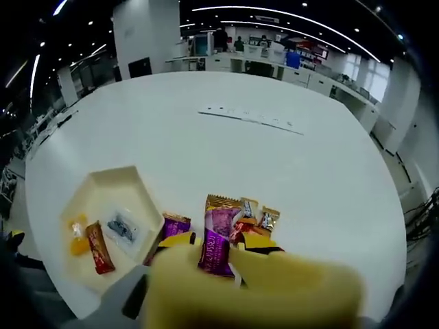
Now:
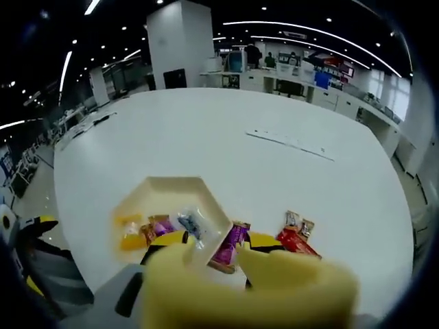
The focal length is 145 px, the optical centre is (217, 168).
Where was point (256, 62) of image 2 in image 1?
[224, 46]
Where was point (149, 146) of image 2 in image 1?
[100, 139]
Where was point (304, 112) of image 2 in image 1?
[270, 88]
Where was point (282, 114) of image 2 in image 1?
[243, 90]
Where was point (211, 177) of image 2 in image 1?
[153, 164]
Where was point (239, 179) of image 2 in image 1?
[183, 164]
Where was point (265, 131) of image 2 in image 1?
[220, 108]
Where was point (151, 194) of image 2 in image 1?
[95, 191]
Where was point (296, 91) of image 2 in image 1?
[266, 73]
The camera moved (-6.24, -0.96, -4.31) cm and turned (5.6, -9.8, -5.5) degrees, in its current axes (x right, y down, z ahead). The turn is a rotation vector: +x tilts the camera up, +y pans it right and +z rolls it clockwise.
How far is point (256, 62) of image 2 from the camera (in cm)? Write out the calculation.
In image 1: (224, 46)
Lens distortion: too large to triangulate
Estimated depth ~ 314.1 cm
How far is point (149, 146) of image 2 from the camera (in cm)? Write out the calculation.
In image 1: (100, 139)
Lens distortion: too large to triangulate
Estimated depth ~ 42.8 cm
